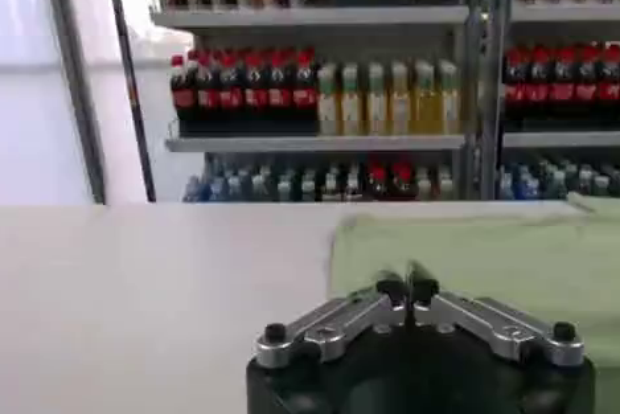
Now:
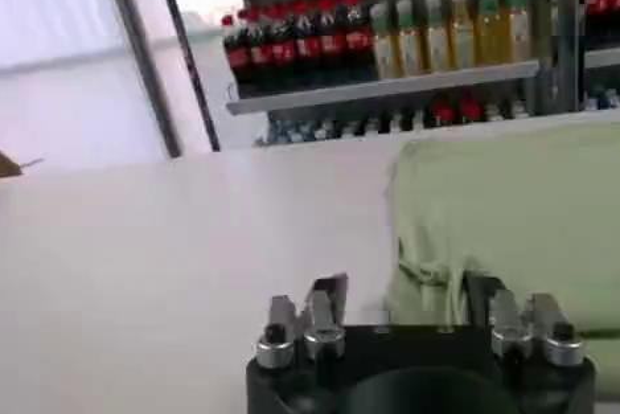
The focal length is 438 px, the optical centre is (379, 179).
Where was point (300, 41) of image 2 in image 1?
[248, 91]
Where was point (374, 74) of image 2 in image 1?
[316, 130]
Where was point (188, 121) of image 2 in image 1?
[116, 147]
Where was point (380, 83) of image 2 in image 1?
[320, 139]
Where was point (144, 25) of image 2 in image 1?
[81, 40]
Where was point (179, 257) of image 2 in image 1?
[132, 311]
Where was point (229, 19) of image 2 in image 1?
[179, 59]
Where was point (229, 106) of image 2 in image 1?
[168, 143]
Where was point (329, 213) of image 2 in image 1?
[273, 278]
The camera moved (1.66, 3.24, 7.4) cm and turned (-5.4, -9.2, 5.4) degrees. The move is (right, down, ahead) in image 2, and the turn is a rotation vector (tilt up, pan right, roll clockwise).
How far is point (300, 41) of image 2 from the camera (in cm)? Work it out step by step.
Same point in image 1: (248, 91)
Lens distortion: small
Without the rotation = (248, 91) rotated by (5.4, 9.2, -5.4) degrees = (310, 60)
Parallax in y = 60 - 41 = 19 px
Pixels from centre = 60 - 179 = -119 px
Depth = (focal length * move down - pixels from centre * move ahead) / parallax = (438 * 3.24 - (-119) * 7.4) / 19 = (1419.12 - (-880.6)) / 19 = 2299.72 / 19 = 121.0 cm
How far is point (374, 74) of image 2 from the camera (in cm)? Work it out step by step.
Same point in image 1: (316, 130)
Lens distortion: small
Without the rotation = (316, 130) rotated by (5.4, 9.2, -5.4) degrees = (380, 91)
Parallax in y = 91 - 74 = 17 px
Pixels from centre = 91 - 179 = -88 px
Depth = (focal length * move down - pixels from centre * move ahead) / parallax = (438 * 3.24 - (-88) * 7.4) / 17 = (1419.12 - (-651.2)) / 17 = 2070.32 / 17 = 121.8 cm
